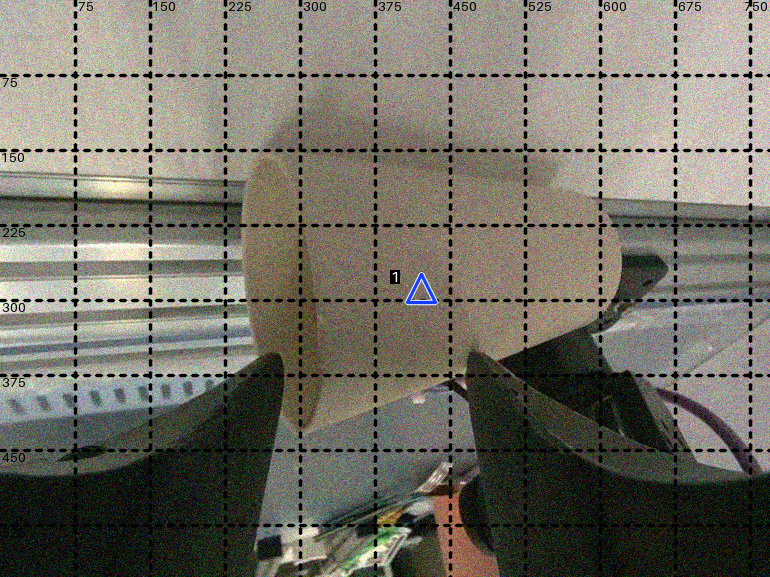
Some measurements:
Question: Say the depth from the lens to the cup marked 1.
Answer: 12.1 centimetres

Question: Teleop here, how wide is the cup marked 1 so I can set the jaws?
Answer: 8.6 centimetres

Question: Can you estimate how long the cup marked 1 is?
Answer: 13.7 centimetres

